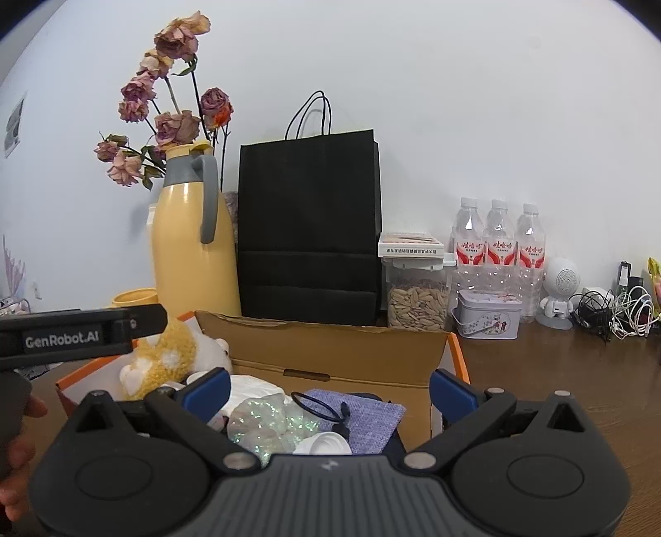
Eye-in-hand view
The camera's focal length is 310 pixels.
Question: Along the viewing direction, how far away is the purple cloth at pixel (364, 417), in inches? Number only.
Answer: 9.0

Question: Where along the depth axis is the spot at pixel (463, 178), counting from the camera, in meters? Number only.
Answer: 0.517

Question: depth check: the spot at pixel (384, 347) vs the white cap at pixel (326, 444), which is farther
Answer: spot at pixel (384, 347)

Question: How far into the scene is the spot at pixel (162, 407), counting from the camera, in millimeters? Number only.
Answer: 74

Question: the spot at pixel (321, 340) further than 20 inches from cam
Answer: no

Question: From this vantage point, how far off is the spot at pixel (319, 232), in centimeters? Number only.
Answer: 50.2

